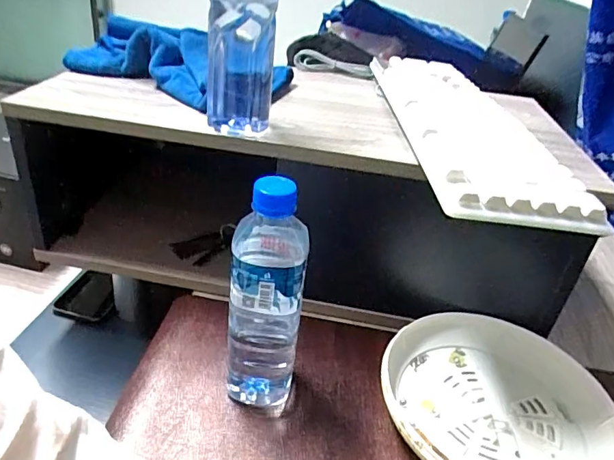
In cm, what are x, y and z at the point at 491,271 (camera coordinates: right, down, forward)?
(19.7, 4.4, 53.1)

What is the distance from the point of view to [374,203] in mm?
505

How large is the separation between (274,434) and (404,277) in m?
0.239

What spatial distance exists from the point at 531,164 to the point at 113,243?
0.494 meters

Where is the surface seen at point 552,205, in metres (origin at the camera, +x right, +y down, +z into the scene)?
(0.181, -0.018, 0.368)

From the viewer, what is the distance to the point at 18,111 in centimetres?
49.1

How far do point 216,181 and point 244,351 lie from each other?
200 mm

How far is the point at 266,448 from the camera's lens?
41.3cm

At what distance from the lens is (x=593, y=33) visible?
2.375ft

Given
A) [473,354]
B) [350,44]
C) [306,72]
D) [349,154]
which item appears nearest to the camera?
[349,154]

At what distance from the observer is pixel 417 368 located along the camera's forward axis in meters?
0.504

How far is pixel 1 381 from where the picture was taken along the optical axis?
0.715 feet

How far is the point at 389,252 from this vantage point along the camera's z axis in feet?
1.820

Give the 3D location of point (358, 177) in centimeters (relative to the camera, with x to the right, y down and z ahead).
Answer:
(5.0, -5.2, 47.9)

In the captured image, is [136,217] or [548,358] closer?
[548,358]

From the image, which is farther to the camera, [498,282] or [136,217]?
[136,217]

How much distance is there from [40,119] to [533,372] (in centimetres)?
57.0

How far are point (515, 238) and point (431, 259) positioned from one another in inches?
3.45

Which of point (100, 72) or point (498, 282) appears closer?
point (498, 282)

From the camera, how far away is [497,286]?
53.6 centimetres

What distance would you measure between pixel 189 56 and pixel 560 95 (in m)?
0.960

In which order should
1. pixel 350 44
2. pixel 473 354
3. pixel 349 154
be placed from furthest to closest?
pixel 350 44, pixel 473 354, pixel 349 154

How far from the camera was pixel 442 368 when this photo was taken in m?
0.504
